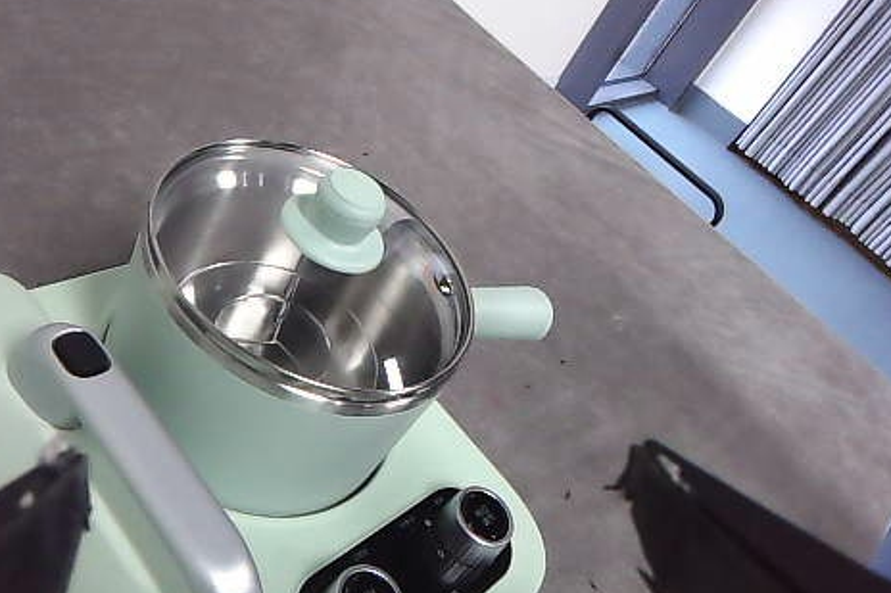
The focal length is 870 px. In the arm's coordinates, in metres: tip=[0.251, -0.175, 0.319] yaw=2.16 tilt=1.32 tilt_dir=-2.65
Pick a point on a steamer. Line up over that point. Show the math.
Steamer: at (279, 400)
Spot straight below the gripper: below the image
Gap right in the image ≈ 0.021 m
Gap up in the image ≈ 0.163 m
Image right, in the arm's axes = (cos(yaw), sin(yaw)) = (cos(2.16), sin(2.16)) = (-0.556, 0.831)
Image up, in the arm's axes = (-sin(yaw), cos(yaw)) = (-0.831, -0.556)
Move = gap right × image right + gap up × image up = 0.021 × (-0.556, 0.831) + 0.163 × (-0.831, -0.556) = (-0.147, -0.073) m
Goal = tip + move = (0.251, -0.175) + (-0.147, -0.073) = (0.104, -0.248) m
Length of the move = √((-0.147)² + (-0.073)²) = 0.164 m
Lined up before the move (within 0.02 m)? 0.164 ≥ 0.02, so no
